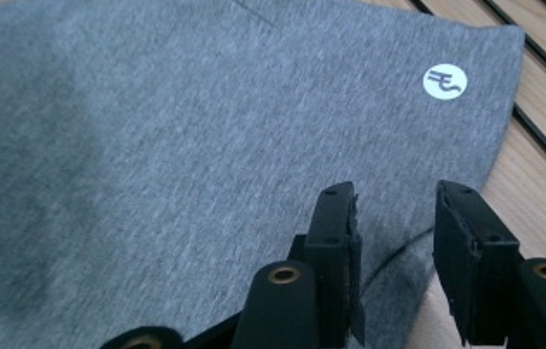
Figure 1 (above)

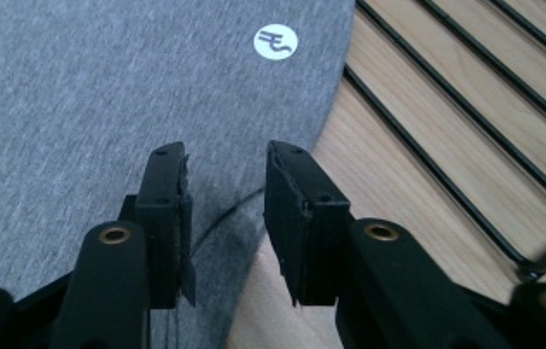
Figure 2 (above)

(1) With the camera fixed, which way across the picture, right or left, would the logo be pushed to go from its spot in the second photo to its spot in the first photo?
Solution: right
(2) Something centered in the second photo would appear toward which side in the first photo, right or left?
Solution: right
